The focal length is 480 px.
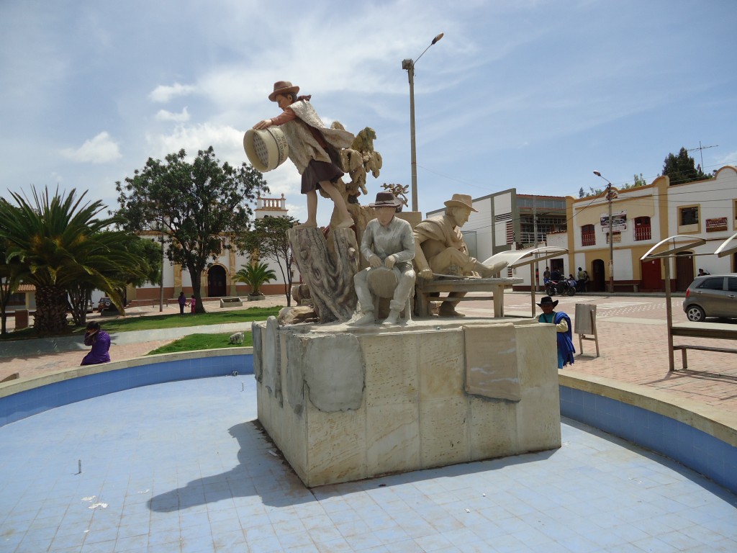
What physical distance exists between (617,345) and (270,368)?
28.4 ft

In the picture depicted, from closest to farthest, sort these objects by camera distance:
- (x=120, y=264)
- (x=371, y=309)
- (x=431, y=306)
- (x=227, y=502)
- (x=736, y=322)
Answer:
(x=227, y=502), (x=371, y=309), (x=431, y=306), (x=736, y=322), (x=120, y=264)

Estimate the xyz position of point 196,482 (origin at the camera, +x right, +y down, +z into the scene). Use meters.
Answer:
(-1.63, 1.94, 4.57)

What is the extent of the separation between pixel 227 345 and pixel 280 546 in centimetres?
1026

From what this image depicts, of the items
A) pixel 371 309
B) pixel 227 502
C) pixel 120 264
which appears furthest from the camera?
pixel 120 264

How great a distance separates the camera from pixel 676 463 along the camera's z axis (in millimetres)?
4566

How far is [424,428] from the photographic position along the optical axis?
4.67 meters

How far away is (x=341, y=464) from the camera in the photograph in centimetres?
440

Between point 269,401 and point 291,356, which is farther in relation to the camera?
point 269,401

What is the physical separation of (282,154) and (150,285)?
41.6 m

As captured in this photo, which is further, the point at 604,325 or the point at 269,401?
the point at 604,325

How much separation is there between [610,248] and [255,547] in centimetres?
3048

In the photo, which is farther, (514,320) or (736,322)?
(736,322)

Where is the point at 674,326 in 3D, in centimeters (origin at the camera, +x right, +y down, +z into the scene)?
(494, 81, 784)

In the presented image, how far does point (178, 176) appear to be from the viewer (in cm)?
2433

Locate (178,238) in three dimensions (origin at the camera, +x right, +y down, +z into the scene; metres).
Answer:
(-9.84, -1.95, 25.05)

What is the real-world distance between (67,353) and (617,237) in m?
30.4

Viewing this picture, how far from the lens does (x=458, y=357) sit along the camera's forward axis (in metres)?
4.85

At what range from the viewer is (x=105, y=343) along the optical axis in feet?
29.5

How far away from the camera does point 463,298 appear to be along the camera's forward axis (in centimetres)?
590

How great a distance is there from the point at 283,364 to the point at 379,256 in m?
1.53

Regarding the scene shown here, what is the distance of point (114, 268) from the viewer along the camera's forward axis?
16.6 meters

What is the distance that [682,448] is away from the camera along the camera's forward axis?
4.52 m
